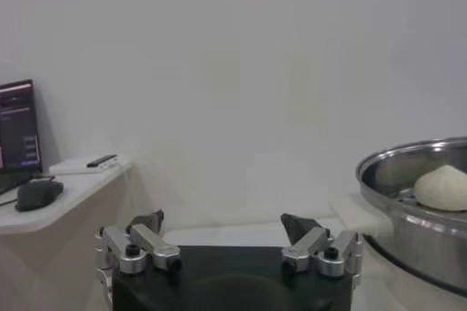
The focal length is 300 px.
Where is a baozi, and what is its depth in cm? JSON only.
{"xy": [447, 187], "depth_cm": 40.0}
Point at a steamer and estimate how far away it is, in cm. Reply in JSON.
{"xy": [430, 235], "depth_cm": 27.3}
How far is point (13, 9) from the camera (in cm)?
79.4
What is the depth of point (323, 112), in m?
0.686
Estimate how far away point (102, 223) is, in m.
0.854
